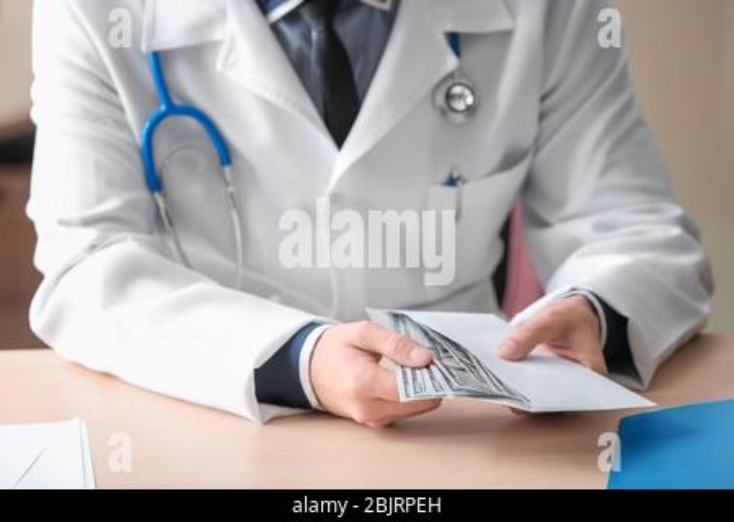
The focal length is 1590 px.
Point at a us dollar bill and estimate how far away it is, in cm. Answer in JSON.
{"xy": [446, 369], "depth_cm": 117.6}
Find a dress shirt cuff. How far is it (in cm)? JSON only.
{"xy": [307, 364], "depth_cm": 126.5}
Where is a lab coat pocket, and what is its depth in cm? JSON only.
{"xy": [473, 225], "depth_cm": 152.1}
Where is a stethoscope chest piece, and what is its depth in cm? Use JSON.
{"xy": [457, 98], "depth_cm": 150.5}
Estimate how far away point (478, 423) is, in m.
1.257
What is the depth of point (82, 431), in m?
1.234
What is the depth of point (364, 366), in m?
1.230
